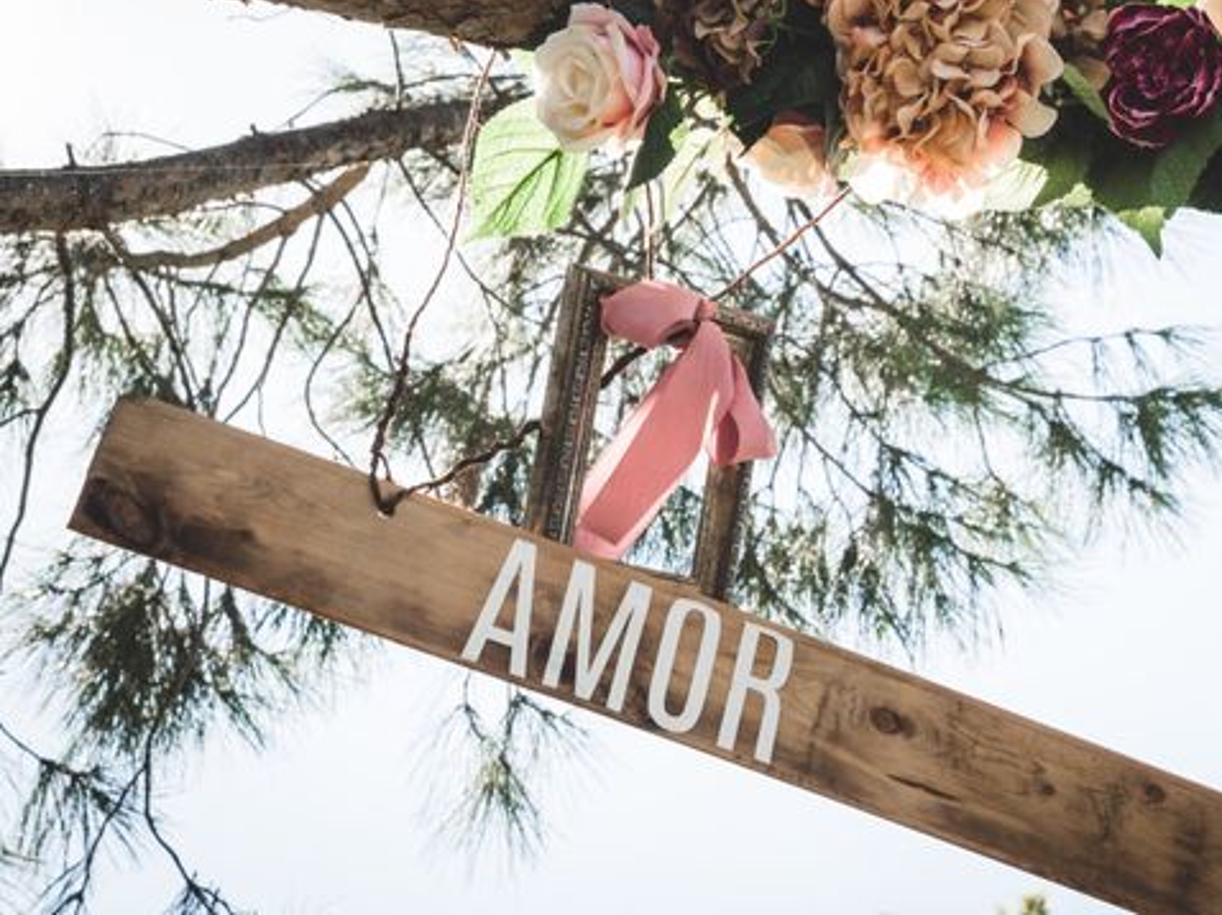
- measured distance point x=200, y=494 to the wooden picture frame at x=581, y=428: 22.4 centimeters
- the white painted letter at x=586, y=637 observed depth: 116.9 centimeters
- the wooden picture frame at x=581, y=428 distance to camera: 123.3 centimeters
